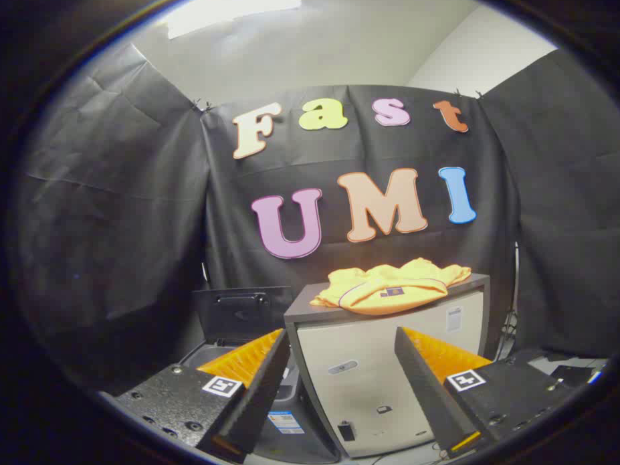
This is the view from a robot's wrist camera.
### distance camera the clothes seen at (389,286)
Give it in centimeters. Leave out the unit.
34.1

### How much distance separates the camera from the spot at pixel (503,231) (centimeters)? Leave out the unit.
76.3

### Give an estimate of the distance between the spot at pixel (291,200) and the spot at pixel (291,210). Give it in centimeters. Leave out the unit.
4.7

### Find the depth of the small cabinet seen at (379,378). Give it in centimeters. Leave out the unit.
31.5

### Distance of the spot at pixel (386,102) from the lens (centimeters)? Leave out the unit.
89.1

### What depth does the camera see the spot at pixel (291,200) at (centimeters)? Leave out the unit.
87.6

